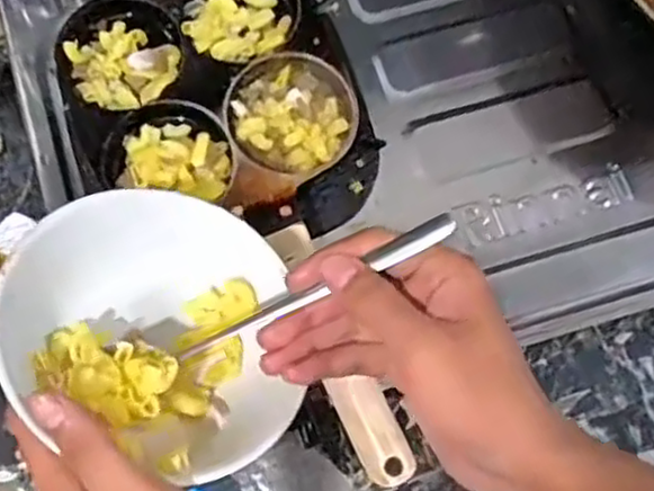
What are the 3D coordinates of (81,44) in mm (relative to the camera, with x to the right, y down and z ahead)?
(-177, -145, 543)

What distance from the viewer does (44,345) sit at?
378mm

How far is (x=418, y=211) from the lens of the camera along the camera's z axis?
571 mm

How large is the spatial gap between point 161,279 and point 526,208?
28.8 cm

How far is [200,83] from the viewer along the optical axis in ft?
1.757

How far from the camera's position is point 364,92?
1.942 ft

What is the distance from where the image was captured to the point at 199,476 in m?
0.344

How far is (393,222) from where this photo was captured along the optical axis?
570 millimetres

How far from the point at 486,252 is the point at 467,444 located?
259mm

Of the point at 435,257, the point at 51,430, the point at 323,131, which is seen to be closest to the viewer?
the point at 51,430

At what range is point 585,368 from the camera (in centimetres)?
68.2

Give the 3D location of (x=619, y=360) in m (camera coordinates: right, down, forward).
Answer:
(0.246, 0.097, 0.686)

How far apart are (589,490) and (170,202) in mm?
248

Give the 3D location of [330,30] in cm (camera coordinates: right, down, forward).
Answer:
(0.2, -16.6, 59.8)

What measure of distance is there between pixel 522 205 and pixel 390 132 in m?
0.111

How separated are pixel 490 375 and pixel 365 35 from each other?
1.155 feet

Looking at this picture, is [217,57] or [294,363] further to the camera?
[217,57]

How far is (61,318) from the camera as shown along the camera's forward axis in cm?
39.9

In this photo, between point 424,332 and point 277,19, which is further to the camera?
point 277,19

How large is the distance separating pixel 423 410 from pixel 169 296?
16.5cm

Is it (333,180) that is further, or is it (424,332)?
(333,180)

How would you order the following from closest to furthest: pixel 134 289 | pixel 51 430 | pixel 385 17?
pixel 51 430, pixel 134 289, pixel 385 17

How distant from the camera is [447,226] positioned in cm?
36.2
